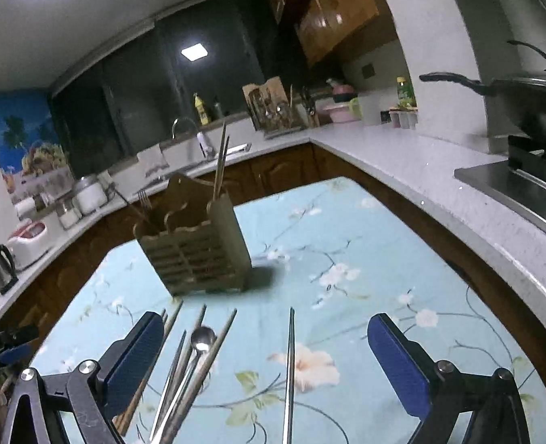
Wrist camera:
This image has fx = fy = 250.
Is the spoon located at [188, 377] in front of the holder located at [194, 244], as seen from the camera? yes
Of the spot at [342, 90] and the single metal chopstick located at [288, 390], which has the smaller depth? The nearer to the camera, of the spot at [342, 90] and the single metal chopstick located at [288, 390], is the single metal chopstick located at [288, 390].
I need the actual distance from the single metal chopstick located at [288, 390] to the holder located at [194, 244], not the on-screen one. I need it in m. The segment joining the single metal chopstick located at [288, 390] and the holder located at [194, 244] has a length of 0.224 metres.
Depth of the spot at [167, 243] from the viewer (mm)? From the lens, the spot at [167, 243] is about 340 millimetres away.
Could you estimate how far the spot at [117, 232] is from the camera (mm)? Relative to the camera, the spot at [117, 232] sits at a depth of 1475 millimetres.
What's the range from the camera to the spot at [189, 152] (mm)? Relative to the camera, the spot at [189, 152] sits at a depth of 1843 millimetres.
